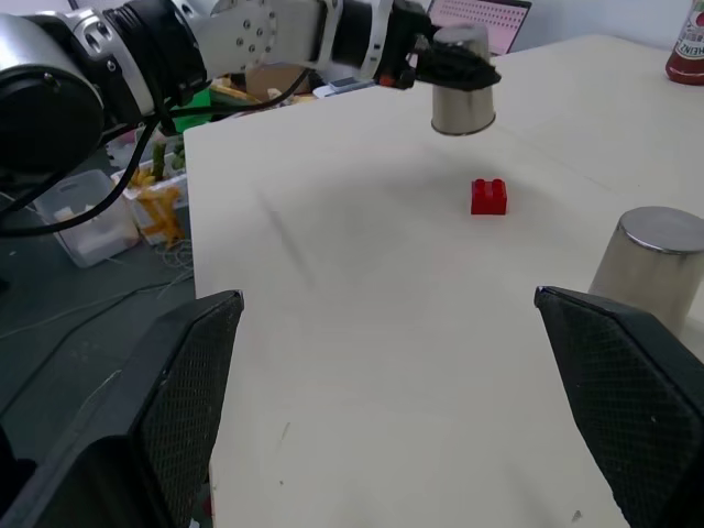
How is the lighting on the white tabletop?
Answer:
Bright, with soft shadows
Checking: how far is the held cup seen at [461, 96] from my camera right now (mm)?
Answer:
About 378 mm
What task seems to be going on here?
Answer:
Lifting or placing upside-down metal cups around a red block
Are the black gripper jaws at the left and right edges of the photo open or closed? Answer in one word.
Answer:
Open
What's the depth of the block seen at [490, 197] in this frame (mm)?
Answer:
About 380 mm
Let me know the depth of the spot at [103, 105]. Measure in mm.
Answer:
About 258 mm
